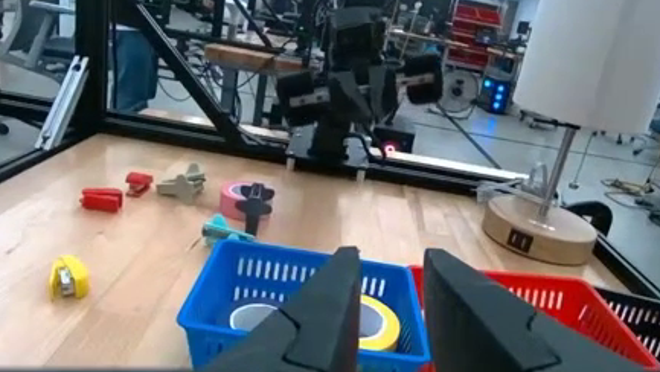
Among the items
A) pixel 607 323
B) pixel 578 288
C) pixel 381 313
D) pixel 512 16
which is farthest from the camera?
pixel 512 16

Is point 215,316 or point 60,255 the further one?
point 60,255

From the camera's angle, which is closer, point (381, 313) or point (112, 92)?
point (381, 313)

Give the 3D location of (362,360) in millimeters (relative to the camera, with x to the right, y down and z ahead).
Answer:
(19, 102, 288)

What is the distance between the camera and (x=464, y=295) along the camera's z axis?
0.081m

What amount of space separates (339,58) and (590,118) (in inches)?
11.22

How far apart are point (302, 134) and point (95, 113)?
308mm

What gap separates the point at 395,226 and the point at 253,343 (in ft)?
1.814

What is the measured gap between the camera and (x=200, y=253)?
1.541 ft

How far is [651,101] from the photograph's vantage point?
1.722ft

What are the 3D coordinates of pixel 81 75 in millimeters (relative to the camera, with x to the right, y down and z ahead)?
(-347, -155, 703)

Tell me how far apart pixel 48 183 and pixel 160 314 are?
0.278 meters

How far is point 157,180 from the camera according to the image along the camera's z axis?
24.41 inches

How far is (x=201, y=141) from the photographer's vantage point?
755mm

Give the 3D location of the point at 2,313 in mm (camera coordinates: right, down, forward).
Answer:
(-228, 89, 350)

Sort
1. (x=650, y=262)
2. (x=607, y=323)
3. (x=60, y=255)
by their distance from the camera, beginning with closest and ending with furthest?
1. (x=607, y=323)
2. (x=60, y=255)
3. (x=650, y=262)

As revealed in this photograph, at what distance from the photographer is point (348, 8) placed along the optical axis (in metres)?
0.575

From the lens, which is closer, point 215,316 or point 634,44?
point 215,316

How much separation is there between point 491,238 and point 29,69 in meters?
2.895

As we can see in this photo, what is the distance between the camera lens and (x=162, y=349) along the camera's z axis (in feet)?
1.117

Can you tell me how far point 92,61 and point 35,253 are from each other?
0.382 metres

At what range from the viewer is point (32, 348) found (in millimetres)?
324

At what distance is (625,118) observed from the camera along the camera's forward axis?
52.3 cm
